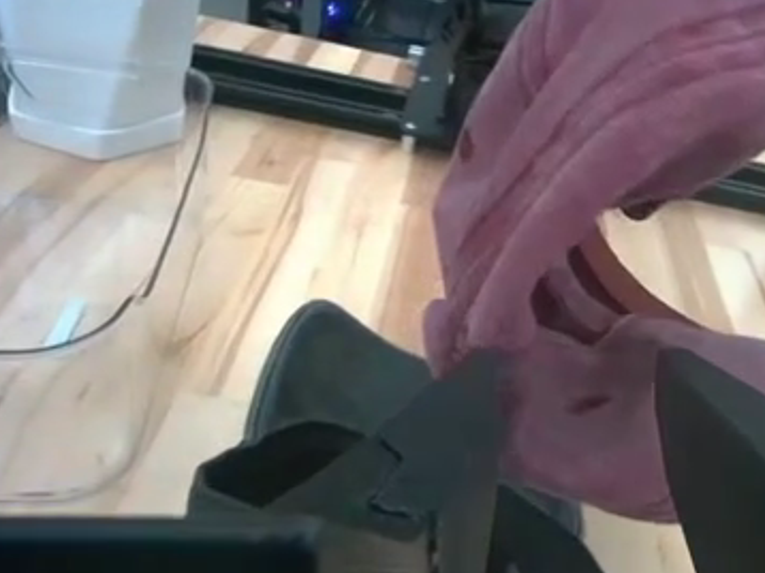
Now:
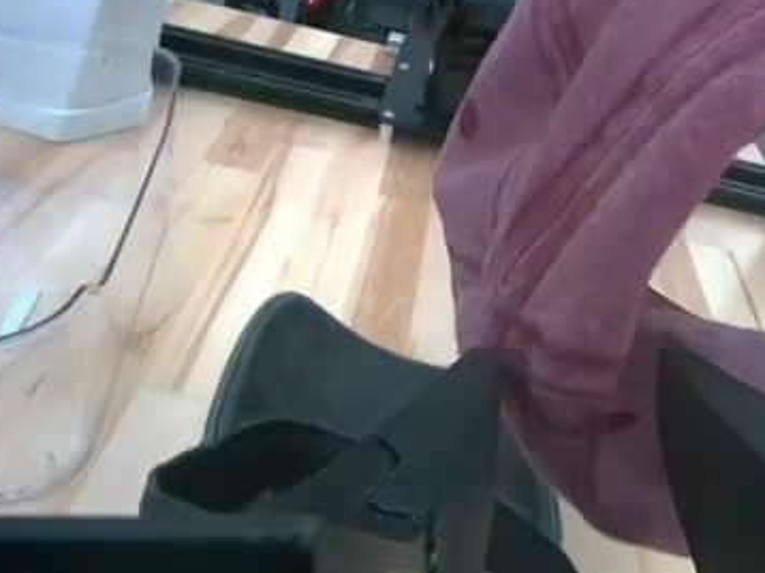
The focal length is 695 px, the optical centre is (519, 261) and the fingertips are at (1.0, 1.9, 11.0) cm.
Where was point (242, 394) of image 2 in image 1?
[278, 397]
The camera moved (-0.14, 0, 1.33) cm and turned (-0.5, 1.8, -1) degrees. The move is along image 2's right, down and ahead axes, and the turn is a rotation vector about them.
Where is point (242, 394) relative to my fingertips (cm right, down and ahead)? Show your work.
Match in image 1: (278, 397)
Lens distortion: small
Without the rotation = (278, 397) rotated by (0.5, -1.8, 1) degrees = (251, 388)
Shift in x = 251 − 242 = 9 px, too small to triangulate
Estimated depth ≈ 28.8 cm
Right of the camera = (x − centre x) × depth / focal length = (242 − 519) × 28.8 / 695 = -11.5 cm
Down from the camera = (y − centre y) × depth / focal length = (394 − 261) × 28.8 / 695 = 5.5 cm
From the fingertips = (right, down, depth) − fingertips = (-11.5, 5.5, 28.8) − (1.0, 1.9, 11.0) = (-12.5, 3.6, 17.8) cm
Between the fingers? no
